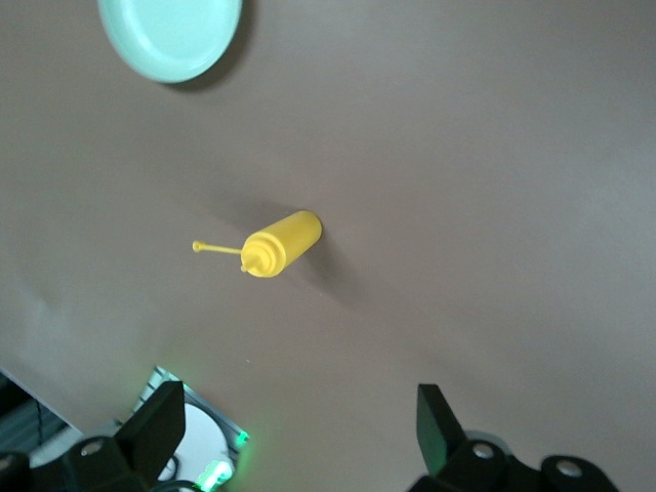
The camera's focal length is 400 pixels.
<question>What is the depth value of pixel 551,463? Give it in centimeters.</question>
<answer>9.8 centimeters.</answer>
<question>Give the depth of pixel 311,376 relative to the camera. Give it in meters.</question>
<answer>0.589 meters.</answer>
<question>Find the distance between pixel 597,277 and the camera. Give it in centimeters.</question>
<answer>44.6 centimeters.</answer>
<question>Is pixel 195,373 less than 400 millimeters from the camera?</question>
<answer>No.</answer>
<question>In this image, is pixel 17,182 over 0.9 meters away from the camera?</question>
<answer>No.</answer>
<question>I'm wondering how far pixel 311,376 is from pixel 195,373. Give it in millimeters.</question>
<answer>205 millimeters.</answer>
